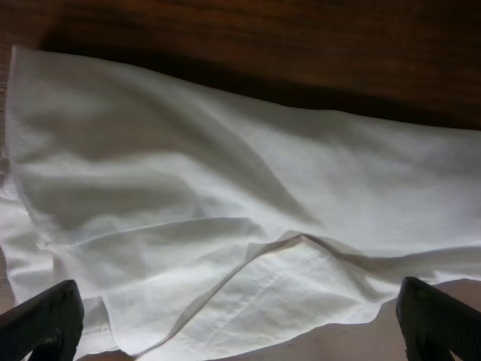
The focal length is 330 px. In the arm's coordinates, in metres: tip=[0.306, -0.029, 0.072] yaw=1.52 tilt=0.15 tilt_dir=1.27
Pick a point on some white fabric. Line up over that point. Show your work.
White fabric: pixel (237, 215)
Spot straight below the gripper: (221, 191)
Error right in the picture ≈ 0.008 m
Error up in the picture ≈ -0.016 m
Picture right, in the arm's axes = (cos(yaw), sin(yaw)) = (cos(1.52), sin(1.52)) = (0.051, 0.999)
Picture up, in the arm's axes = (-sin(yaw), cos(yaw)) = (-0.999, 0.051)
Move = error right * picture right + error up * picture up = 0.008 * (0.051, 0.999) + (-0.016) * (-0.999, 0.051) = (0.016, 0.007) m
Target = tip + move = (0.306, -0.029) + (0.016, 0.007) = (0.322, -0.022) m
Distance to move = sqrt(0.016^2 + 0.007^2) = 0.017 m
Lined up before moving (within 0.02 m)? 0.017 < 0.02, so yes
